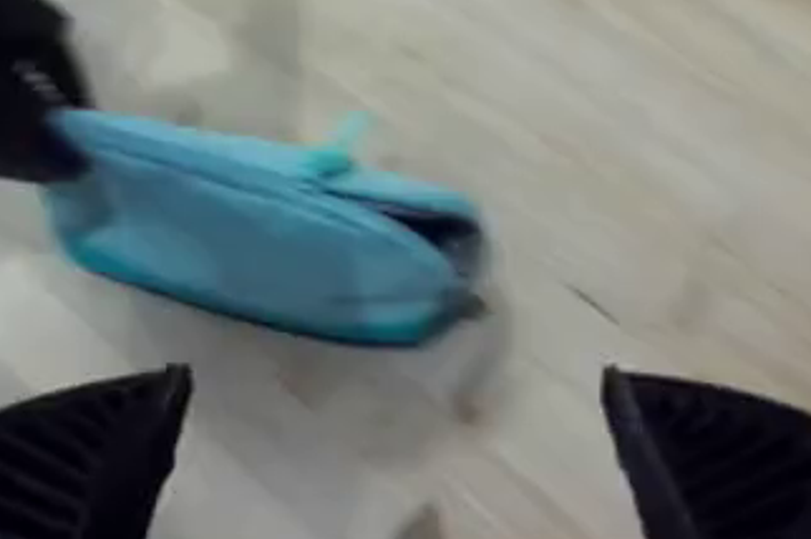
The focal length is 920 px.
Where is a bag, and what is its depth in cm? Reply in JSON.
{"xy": [290, 238], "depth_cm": 42.5}
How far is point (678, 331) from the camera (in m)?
0.462
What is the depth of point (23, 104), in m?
0.410
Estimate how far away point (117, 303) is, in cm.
51.1
